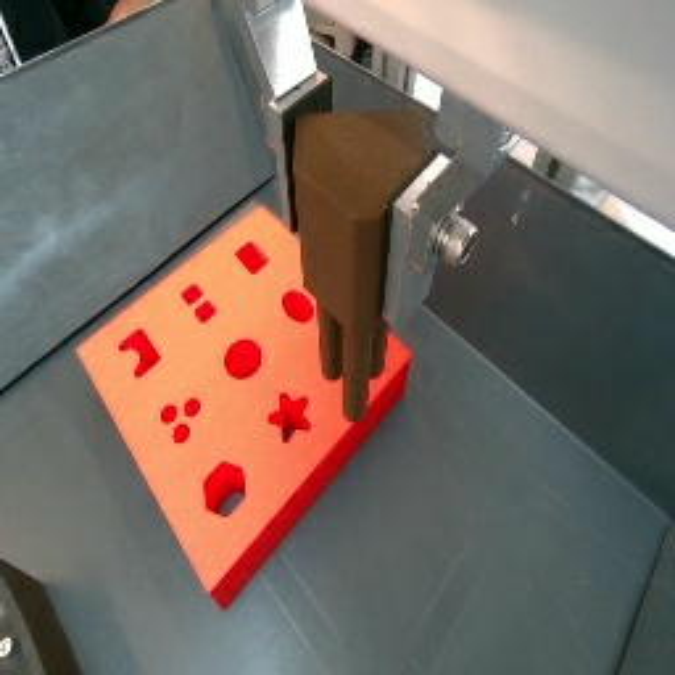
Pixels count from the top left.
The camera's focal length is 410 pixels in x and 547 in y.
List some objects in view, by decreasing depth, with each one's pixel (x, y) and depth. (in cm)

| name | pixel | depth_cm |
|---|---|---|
| red shape sorting board | [212, 381] | 37.3 |
| dark brown block | [349, 170] | 11.6 |

